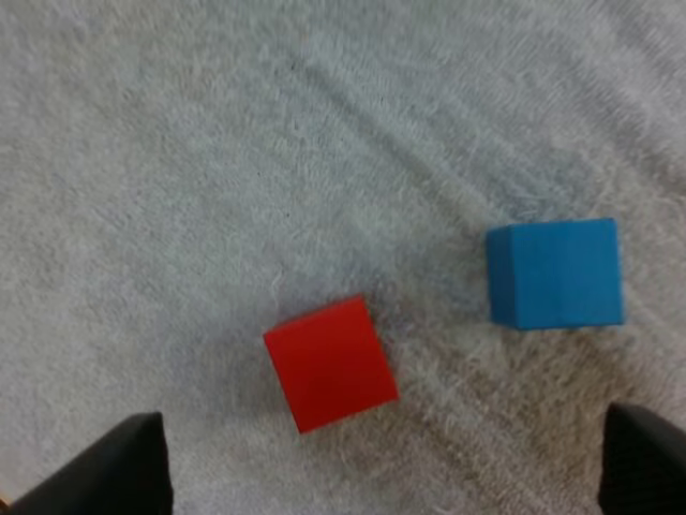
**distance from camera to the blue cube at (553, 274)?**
22.9cm

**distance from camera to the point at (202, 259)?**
26.3cm

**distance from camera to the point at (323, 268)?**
26.3cm

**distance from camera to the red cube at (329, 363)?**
23.2cm

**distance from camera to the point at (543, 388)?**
26.6cm

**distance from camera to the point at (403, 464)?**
26.6cm

